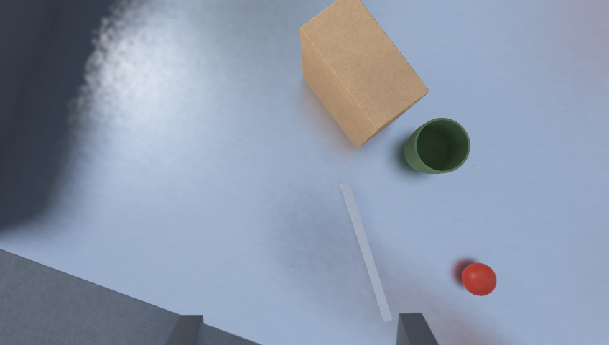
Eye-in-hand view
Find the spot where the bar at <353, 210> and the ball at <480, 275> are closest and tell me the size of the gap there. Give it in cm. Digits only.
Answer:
9.6
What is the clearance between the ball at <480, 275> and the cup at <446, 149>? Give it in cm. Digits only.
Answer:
12.0
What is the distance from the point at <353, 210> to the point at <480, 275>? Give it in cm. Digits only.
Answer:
16.8
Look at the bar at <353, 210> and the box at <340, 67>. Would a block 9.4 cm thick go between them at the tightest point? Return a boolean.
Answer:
false
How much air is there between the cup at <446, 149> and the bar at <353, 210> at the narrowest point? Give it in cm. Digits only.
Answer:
7.8
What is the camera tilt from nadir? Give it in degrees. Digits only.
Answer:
3
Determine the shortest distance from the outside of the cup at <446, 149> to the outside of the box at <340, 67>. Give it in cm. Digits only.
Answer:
2.4
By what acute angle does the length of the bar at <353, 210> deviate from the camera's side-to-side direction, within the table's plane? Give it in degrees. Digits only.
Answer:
73
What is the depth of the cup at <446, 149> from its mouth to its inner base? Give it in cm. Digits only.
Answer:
6.6
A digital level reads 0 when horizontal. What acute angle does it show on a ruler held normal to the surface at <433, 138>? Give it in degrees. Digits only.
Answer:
90
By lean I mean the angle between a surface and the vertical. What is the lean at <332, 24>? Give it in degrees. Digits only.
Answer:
90
